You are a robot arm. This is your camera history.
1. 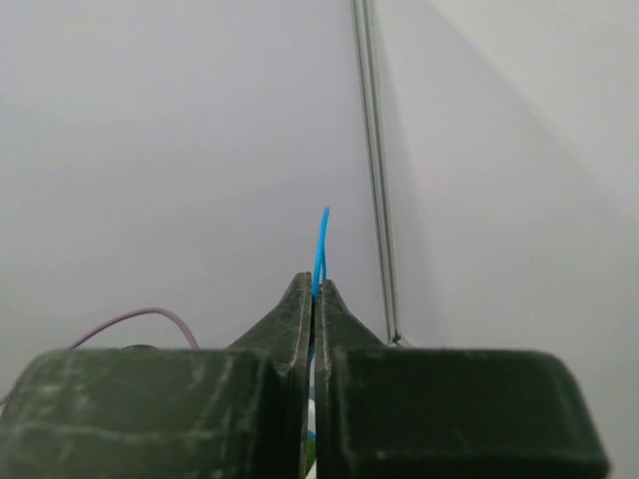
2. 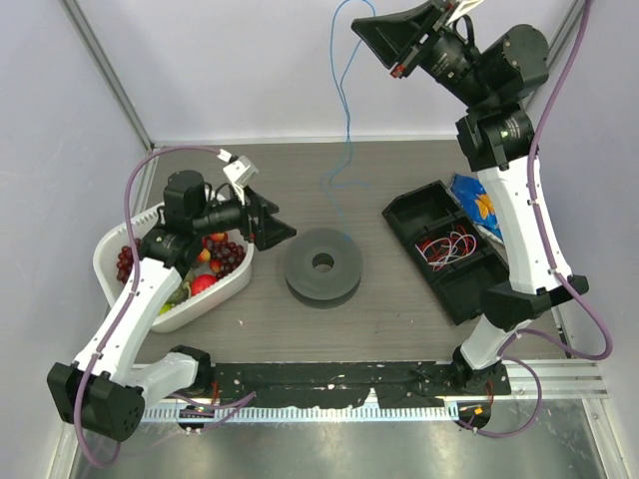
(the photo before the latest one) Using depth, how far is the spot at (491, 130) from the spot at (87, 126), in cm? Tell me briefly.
Estimated: 64.7 cm.
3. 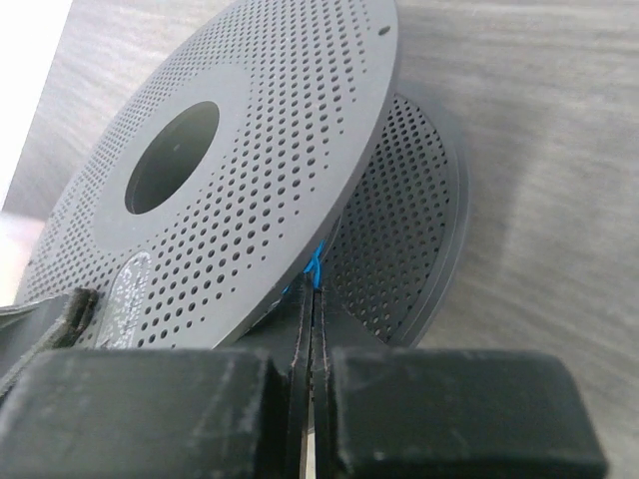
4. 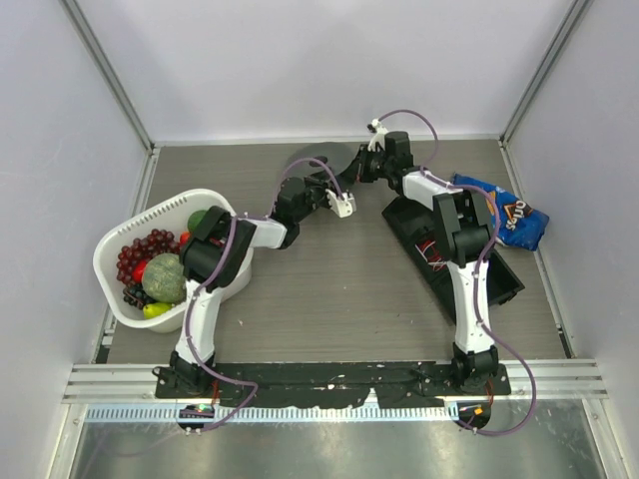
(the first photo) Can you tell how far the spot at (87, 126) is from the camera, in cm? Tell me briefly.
63.8 cm.
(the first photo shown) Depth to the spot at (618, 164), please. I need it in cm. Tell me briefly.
The spot at (618, 164) sits about 44.6 cm away.
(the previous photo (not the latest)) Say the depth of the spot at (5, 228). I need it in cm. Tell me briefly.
I'd estimate 38.8 cm.
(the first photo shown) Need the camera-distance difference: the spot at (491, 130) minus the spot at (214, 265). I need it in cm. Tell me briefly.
Depth difference is -21.9 cm.
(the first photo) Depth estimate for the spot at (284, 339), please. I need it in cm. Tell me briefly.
It's 8.6 cm away.
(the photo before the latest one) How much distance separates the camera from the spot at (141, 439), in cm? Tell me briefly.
Somewhere near 3.0 cm.
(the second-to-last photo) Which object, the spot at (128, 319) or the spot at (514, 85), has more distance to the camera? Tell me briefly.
The spot at (514, 85) is deeper.
